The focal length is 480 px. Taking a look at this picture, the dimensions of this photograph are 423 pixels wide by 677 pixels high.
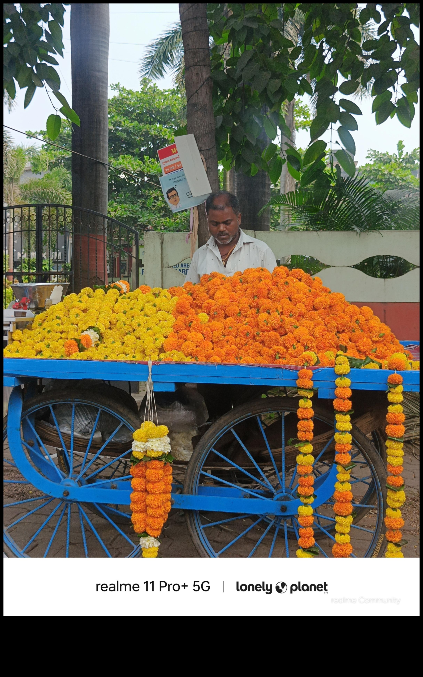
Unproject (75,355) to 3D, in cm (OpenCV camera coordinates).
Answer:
(-64, 8, 225)

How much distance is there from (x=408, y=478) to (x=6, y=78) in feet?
12.0

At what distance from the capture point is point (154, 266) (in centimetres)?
480

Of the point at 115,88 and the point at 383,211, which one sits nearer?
the point at 383,211

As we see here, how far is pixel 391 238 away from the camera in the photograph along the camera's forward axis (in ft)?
15.1

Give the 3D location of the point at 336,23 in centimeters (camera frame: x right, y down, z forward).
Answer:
(79, -199, 301)

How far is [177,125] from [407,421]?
1484cm

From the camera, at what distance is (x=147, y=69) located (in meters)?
16.0

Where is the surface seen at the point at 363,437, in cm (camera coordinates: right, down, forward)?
(67, 44, 211)

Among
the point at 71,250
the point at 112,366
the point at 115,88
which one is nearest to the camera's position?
the point at 112,366

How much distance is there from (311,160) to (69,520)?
2.26 m

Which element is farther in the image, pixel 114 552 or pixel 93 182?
pixel 93 182

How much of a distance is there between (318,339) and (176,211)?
1520 millimetres

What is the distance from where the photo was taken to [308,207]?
5273 mm

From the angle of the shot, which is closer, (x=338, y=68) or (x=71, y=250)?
(x=338, y=68)

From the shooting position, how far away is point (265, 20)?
3160mm

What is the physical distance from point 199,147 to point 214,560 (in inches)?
99.3

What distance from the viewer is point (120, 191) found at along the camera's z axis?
15.9 metres

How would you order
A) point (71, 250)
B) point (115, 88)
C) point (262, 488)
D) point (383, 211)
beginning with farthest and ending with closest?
point (115, 88)
point (71, 250)
point (383, 211)
point (262, 488)

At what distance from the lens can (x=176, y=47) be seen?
1541cm

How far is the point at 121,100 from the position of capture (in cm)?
1585

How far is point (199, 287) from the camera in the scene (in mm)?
2469

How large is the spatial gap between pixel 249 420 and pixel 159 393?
491mm
